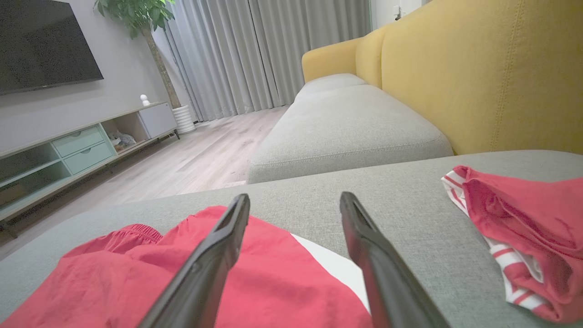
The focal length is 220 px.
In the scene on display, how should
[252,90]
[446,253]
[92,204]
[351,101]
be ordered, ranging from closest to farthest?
[446,253], [351,101], [92,204], [252,90]

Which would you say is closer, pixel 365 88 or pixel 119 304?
pixel 119 304

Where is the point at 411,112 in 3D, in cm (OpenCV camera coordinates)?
(38.3, -22.4, 71.2)

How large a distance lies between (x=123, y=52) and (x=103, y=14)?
406 mm

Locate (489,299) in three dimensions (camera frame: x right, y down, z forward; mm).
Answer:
(146, 86, 159)

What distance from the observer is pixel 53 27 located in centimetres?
181.3

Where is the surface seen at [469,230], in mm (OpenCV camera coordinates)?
(175, 47, 217)

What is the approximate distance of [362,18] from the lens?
2940 millimetres

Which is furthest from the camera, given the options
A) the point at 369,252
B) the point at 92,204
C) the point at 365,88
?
the point at 92,204

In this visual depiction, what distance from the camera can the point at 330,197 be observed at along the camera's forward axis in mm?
319

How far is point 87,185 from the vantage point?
199.3 cm

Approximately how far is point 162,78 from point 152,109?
30.27 inches

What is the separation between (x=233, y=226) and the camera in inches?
3.45

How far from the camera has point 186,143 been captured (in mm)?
2627

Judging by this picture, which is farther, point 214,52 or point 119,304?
point 214,52

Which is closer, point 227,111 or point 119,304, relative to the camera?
point 119,304

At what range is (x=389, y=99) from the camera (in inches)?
36.11

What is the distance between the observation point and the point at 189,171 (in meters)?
1.730

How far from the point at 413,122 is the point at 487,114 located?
177 millimetres

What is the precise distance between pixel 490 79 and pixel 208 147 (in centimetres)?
220.4

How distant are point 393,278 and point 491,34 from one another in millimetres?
584

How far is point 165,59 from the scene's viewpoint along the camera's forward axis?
3.237 m

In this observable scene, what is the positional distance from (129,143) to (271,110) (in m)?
1.907
